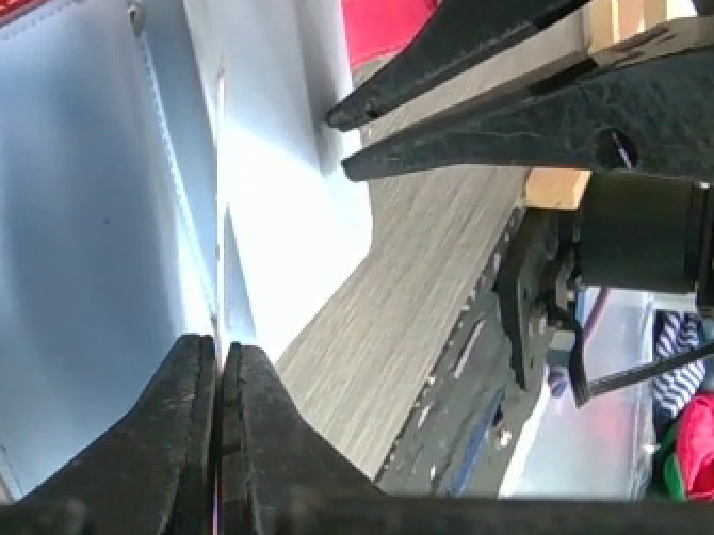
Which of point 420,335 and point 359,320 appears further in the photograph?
point 420,335

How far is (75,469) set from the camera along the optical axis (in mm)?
87

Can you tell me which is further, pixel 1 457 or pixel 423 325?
pixel 423 325

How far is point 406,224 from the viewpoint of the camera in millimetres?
312

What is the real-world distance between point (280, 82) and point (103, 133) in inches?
2.03

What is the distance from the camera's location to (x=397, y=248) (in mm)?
308

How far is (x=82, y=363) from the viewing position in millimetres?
154

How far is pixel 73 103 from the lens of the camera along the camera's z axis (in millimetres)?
147

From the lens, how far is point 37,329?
0.143 meters

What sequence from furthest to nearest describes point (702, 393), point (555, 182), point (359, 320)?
point (702, 393)
point (555, 182)
point (359, 320)

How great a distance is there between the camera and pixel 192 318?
18.4 cm

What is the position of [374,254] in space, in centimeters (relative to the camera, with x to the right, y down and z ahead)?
(0.4, -0.4, 29.1)

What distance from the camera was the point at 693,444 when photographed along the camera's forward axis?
934 mm

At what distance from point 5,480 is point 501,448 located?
313 mm

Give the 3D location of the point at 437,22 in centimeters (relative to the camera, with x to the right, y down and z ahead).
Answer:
(1.4, -4.5, 17.2)

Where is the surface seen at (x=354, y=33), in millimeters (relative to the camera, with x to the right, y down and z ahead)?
(-1, -64, 254)

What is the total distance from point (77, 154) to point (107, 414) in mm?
47

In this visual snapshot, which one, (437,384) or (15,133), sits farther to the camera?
(437,384)

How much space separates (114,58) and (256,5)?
0.132 ft

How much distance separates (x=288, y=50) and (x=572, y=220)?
0.298 metres

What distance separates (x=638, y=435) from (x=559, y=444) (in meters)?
0.324

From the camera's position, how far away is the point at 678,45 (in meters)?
0.139

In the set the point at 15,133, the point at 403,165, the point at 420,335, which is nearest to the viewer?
the point at 15,133
